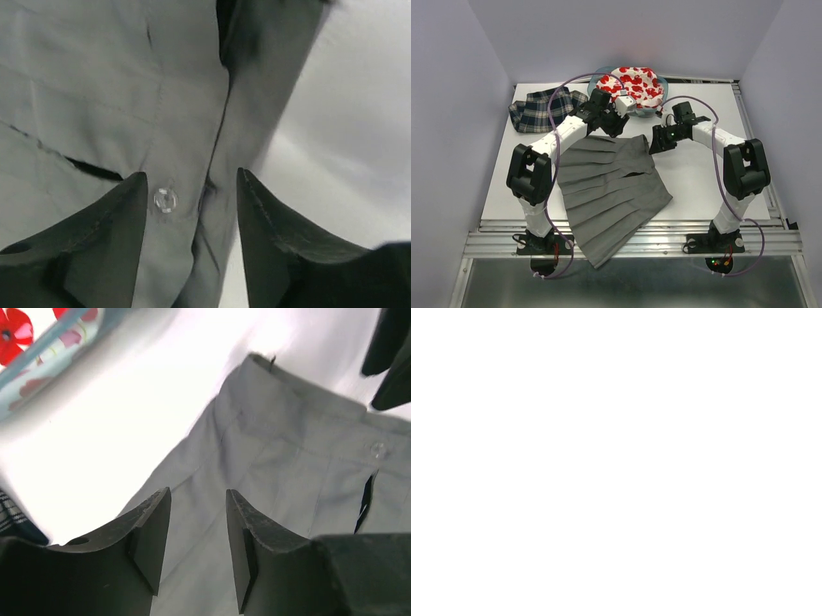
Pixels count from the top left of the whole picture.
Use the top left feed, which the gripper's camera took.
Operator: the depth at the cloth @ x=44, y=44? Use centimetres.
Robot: 24.7 centimetres
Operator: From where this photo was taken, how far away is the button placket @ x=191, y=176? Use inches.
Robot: 8.7 inches
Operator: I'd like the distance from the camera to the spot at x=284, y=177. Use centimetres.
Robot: 19.9 centimetres
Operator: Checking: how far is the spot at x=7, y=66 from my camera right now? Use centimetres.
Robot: 27.1 centimetres
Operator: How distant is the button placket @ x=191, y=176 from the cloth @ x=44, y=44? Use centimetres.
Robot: 13.7 centimetres
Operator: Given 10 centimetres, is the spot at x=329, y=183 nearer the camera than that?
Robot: no
